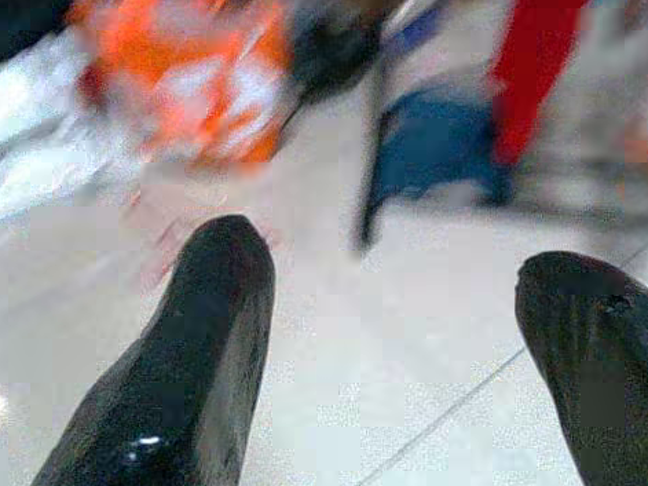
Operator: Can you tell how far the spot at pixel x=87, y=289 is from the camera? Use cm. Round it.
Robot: Around 99 cm.
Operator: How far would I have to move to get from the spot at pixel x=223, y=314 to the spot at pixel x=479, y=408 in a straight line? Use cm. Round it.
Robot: Around 83 cm.
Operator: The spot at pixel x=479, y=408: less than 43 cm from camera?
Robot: No.
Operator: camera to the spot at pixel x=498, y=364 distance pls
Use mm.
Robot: Around 865 mm.
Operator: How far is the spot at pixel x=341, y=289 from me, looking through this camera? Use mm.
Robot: Around 958 mm.
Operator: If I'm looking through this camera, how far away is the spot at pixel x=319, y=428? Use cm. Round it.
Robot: Around 82 cm.
